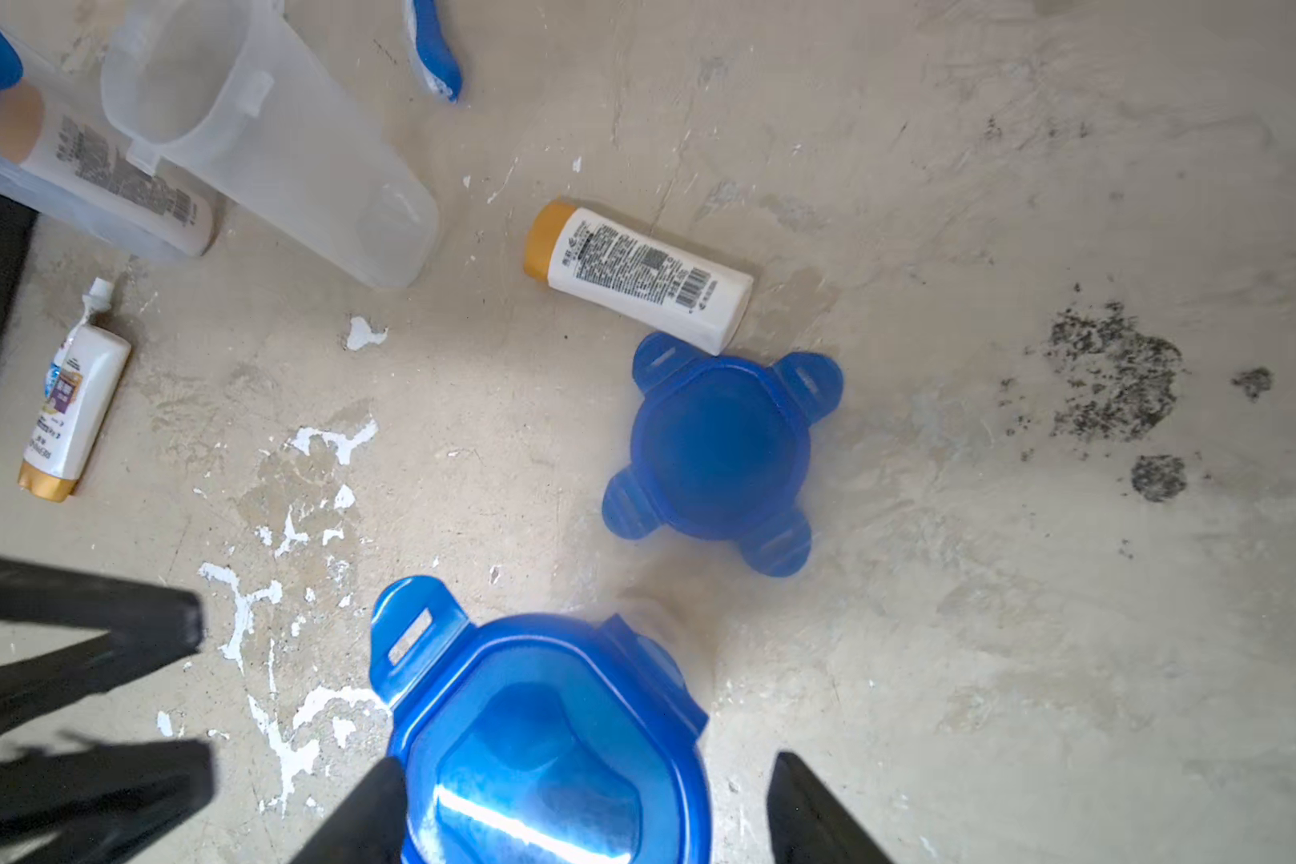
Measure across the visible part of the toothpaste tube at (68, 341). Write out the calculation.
Actual size: about 7.9 cm
Endpoints: (46, 375), (110, 282)
Size in the image = sqrt((110 - 46)^2 + (375 - 282)^2) = 113 px
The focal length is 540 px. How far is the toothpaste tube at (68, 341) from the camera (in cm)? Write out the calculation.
Distance = focal length * actual size / size in the image = 540 * 7.9 / 113 = 37.8 cm
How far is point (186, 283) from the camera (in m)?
0.396
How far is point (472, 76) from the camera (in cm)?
34.3
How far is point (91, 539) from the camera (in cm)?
39.5
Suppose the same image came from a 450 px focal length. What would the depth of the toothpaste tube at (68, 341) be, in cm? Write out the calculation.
Distance = focal length * actual size / size in the image = 450 * 7.9 / 113 = 31.5 cm
